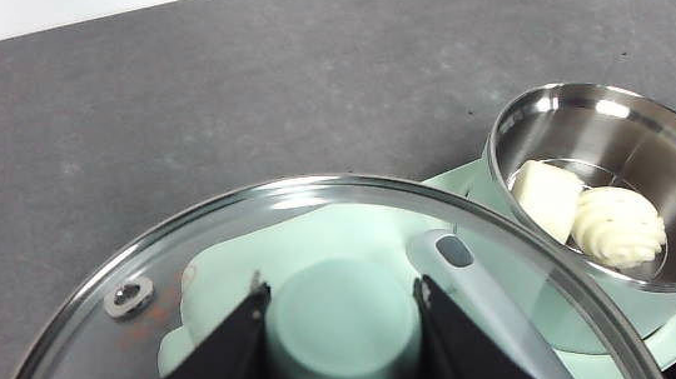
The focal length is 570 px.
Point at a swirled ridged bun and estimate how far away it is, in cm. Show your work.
Location: (619, 228)
Opposite edges: (576, 218), (665, 238)
Size in the image = sqrt((665 - 576)^2 + (238 - 218)^2) = 91 px
Real size: about 5.5 cm
Depth = focal length * real size / size in the image = 570 * 5.5 / 91 = 34.5 cm
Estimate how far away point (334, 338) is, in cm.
10.1
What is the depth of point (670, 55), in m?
0.656
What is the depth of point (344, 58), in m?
0.607
